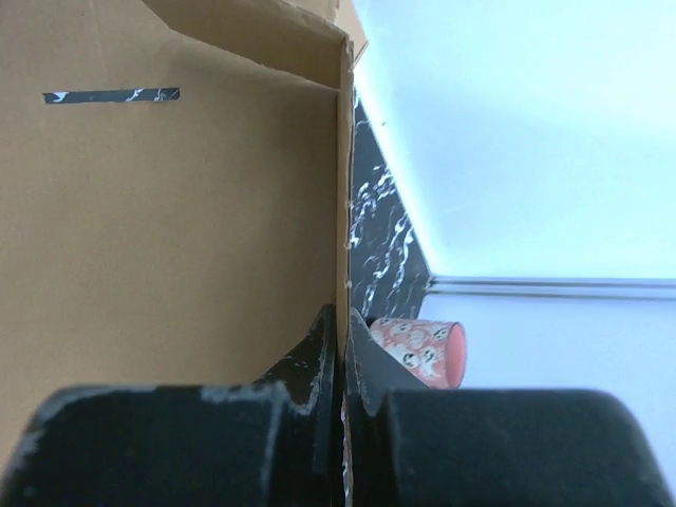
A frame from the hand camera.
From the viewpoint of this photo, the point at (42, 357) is 0.16 meters away.
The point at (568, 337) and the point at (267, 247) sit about 0.65 meters from each other.
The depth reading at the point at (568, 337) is 0.66 meters.
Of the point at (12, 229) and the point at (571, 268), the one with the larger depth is the point at (571, 268).
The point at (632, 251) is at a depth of 0.63 meters.
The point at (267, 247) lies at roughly 0.17 meters from the camera.
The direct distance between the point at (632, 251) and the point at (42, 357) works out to 0.74 meters.
